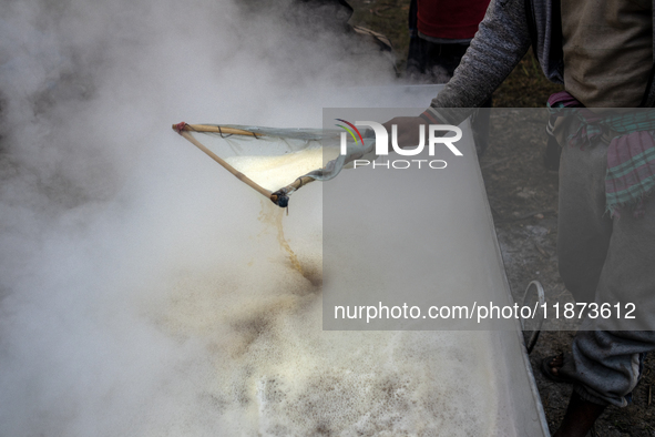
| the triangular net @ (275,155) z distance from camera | 1.447 m |
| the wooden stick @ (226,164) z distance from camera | 1.377 m |
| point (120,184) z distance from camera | 1.774 m |
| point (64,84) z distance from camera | 1.652 m |
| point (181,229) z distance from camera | 1.765 m |
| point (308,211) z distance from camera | 1.841 m |
